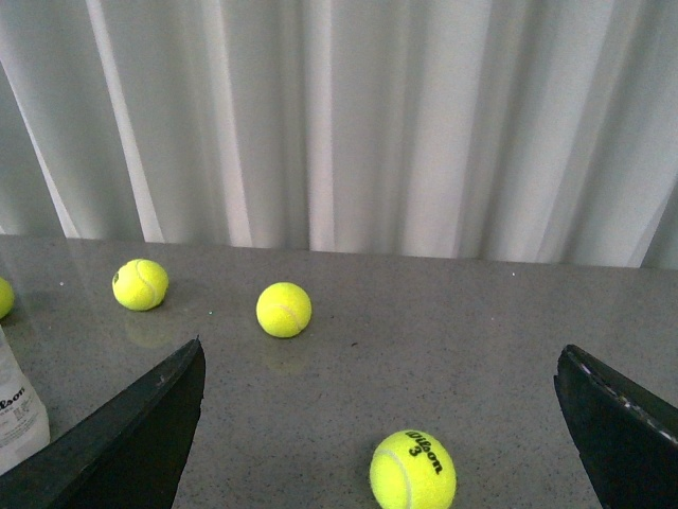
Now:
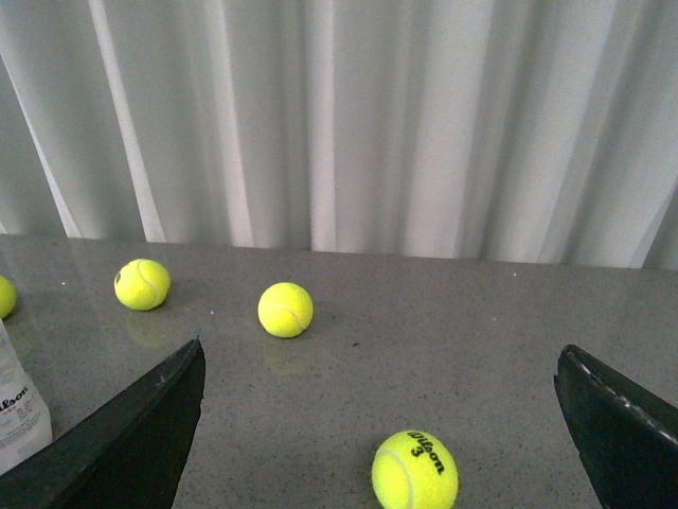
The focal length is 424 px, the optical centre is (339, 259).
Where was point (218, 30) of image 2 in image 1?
[216, 30]
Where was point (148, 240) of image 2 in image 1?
[147, 240]
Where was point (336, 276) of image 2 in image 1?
[334, 276]
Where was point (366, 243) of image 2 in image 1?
[364, 243]
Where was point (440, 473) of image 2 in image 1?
[438, 473]
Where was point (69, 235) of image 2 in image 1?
[67, 236]
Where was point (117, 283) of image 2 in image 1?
[115, 283]
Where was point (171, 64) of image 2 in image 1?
[169, 64]
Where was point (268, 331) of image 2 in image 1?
[266, 331]
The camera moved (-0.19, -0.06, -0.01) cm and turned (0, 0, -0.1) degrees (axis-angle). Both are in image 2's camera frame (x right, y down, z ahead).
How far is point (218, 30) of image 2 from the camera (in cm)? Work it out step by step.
Same point in image 1: (216, 30)
Lens distortion: small
Corrected for the turn = (216, 30) rotated by (0, 0, 0.1) degrees = (216, 30)
Disparity in x = 216 - 218 = -2 px, too small to triangulate
Depth ≈ 54.9 cm
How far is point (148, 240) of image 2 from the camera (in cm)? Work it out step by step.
Same point in image 1: (147, 240)
Lens distortion: small
Corrected for the turn = (147, 240) rotated by (0, 0, 0.1) degrees = (147, 240)
Disparity in x = 147 - 148 = -1 px, too small to triangulate
Depth ≈ 74.7 cm
